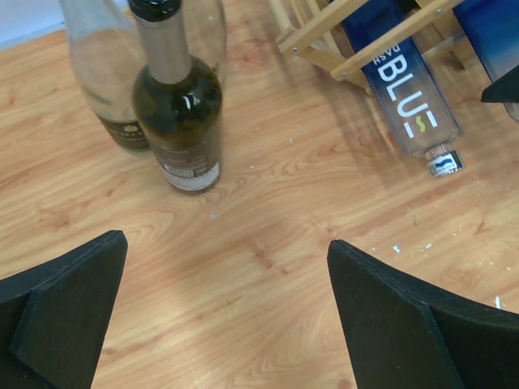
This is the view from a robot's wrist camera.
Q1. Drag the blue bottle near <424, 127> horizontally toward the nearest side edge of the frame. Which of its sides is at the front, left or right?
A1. right

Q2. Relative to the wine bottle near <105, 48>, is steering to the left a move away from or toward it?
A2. toward

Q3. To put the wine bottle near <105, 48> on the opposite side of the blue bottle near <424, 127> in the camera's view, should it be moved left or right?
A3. right

